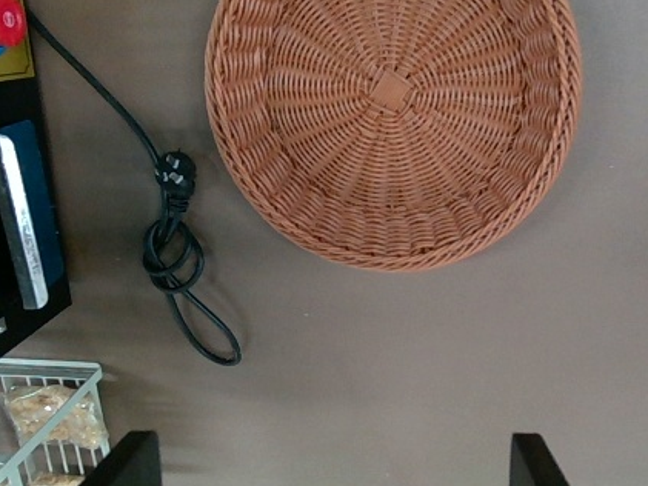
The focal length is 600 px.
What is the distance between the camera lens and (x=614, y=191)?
1.645 feet

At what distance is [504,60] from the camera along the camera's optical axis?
1.551ft

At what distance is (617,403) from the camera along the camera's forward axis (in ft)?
1.88

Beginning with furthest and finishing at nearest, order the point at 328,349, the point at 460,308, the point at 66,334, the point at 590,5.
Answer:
1. the point at 66,334
2. the point at 328,349
3. the point at 460,308
4. the point at 590,5

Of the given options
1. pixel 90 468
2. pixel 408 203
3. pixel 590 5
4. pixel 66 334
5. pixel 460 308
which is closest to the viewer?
pixel 590 5

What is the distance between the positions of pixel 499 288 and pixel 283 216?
8.43 inches

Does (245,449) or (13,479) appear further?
(245,449)

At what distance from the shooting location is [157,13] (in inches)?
20.88

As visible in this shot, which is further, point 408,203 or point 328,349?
point 328,349

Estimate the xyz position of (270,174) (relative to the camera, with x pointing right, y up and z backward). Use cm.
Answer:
(-4.5, 5.9, -52.6)

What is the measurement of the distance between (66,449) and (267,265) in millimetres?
353

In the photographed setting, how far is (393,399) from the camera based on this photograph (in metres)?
0.62

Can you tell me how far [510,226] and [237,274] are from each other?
10.79 inches

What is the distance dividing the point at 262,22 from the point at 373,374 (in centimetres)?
35.4

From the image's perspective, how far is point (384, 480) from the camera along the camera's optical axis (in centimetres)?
66.4

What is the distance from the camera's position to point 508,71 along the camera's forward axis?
0.47 m

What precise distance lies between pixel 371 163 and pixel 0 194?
0.988 feet

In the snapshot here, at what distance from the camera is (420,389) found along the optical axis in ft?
2.01

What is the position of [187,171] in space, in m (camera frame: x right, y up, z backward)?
(-0.122, 0.065, -0.556)

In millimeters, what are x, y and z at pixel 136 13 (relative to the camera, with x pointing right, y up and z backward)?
(-160, 198, -534)

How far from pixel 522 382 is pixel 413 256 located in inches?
7.74

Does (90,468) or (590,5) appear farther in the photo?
(90,468)

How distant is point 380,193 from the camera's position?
533mm
